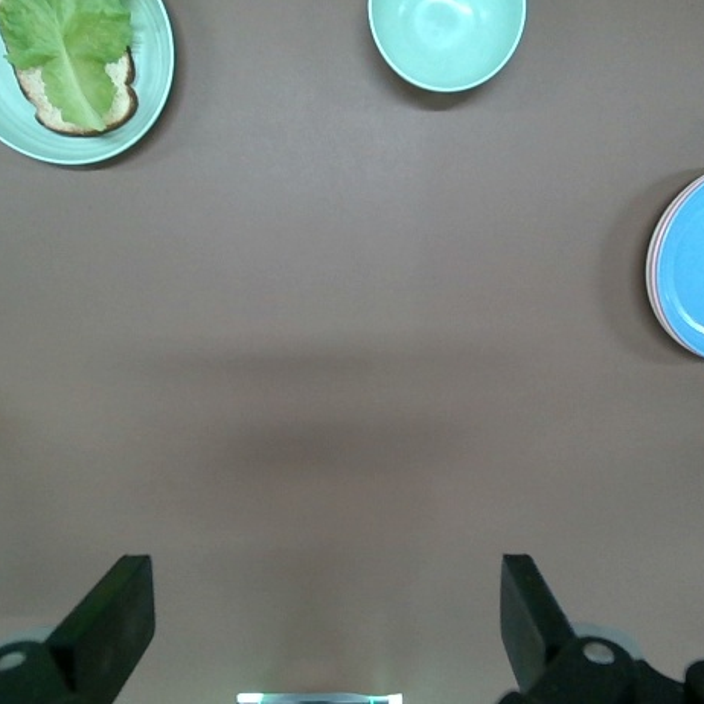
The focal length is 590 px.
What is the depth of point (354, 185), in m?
0.57
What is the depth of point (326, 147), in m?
0.56
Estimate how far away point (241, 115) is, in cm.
55.6
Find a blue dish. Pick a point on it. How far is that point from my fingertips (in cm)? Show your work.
Where the fingertips would meet: pixel (328, 567), depth ~ 16.4 cm
Blue dish: pixel (447, 29), depth ~ 53.7 cm
Ahead = object depth - fingertip depth = 53.7 - 16.4 = 37.3 cm
Right of the fingertips ~ 8.5 cm
Down from the fingertips ~ -35.0 cm
Straight-line distance = sqrt(ahead**2 + right**2 + down**2) = sqrt(37.3**2 + 8.5**2 + (-35.0)**2) = 51.9 cm
